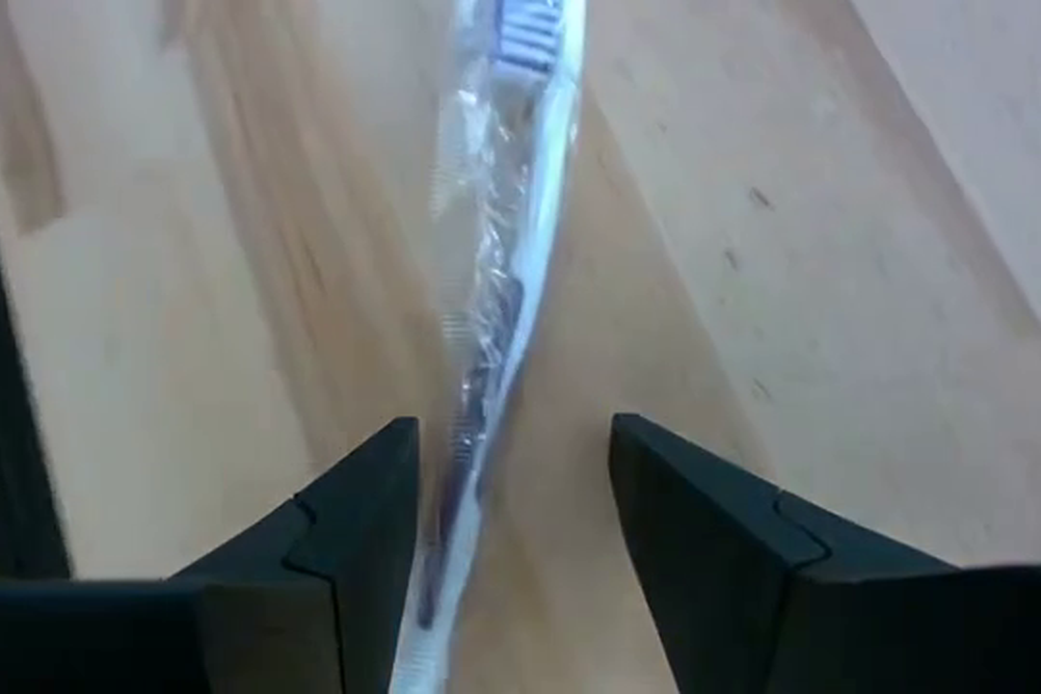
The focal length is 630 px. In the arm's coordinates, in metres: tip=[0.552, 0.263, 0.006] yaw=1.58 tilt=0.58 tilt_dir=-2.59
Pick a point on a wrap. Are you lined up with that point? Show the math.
Wrap: at (430, 577)
Spot straight below the gripper: (528, 448)
Gap right in the picture ≈ -0.016 m
Gap up in the picture ≈ -0.022 m
Picture right, in the arm's axes = (cos(yaw), sin(yaw)) = (cos(1.58), sin(1.58)) = (-0.009, 1.000)
Picture up, in the arm's axes = (-sin(yaw), cos(yaw)) = (-1.000, -0.009)
Move = gap right · picture right + gap up · picture up = -0.016 · (-0.009, 1.000) + (-0.022) · (-1.000, -0.009) = (0.022, -0.016) m
New position = tip + move = (0.552, 0.263) + (0.022, -0.016) = (0.574, 0.247) m
Distance to move = √(0.022² + (-0.016)²) = 0.027 m
Lined up (within 0.02 m)? 0.027 ≥ 0.02, so no
